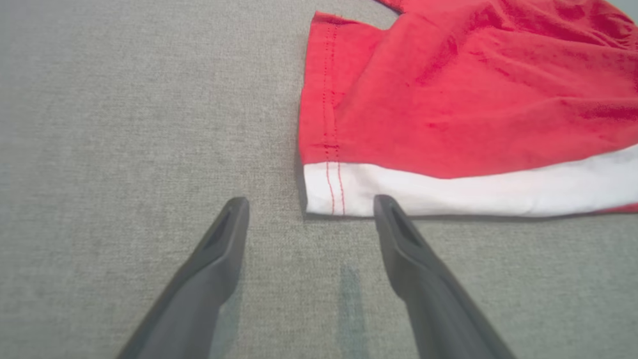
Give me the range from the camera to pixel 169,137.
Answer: 14.9 cm
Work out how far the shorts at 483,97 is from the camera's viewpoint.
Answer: 20.1 cm
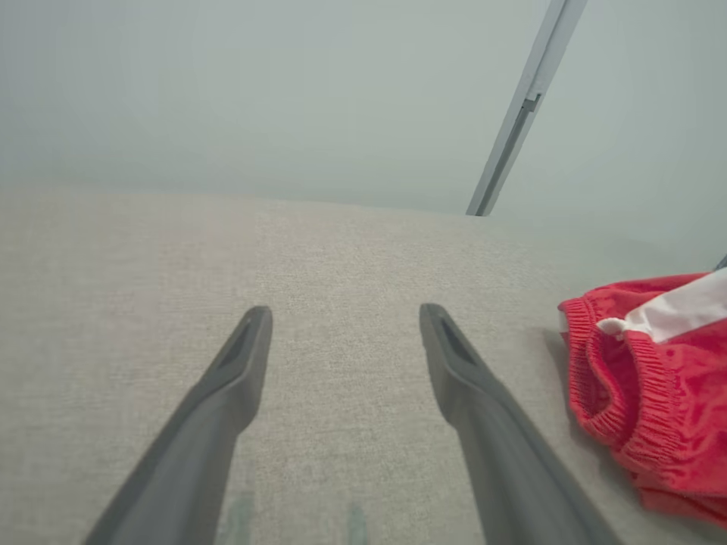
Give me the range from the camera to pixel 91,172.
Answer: 55.9 cm
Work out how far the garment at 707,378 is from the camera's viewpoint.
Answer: 20.1 cm
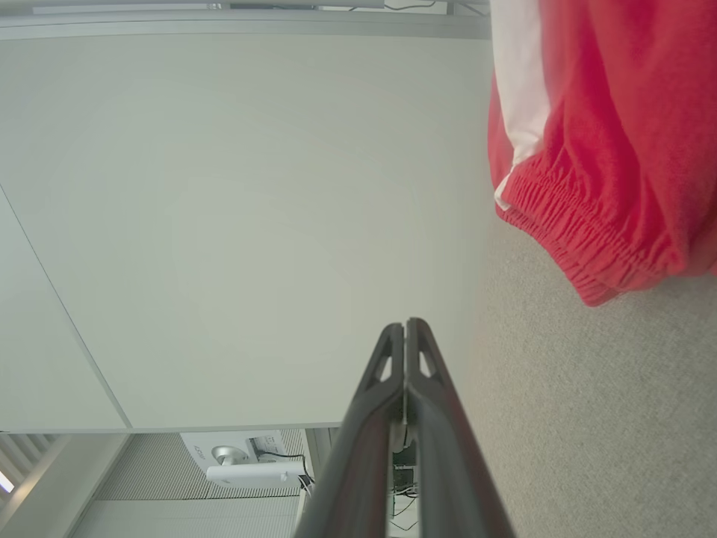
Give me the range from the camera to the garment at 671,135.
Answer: 9.5 cm
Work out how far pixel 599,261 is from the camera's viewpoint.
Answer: 12.5 cm
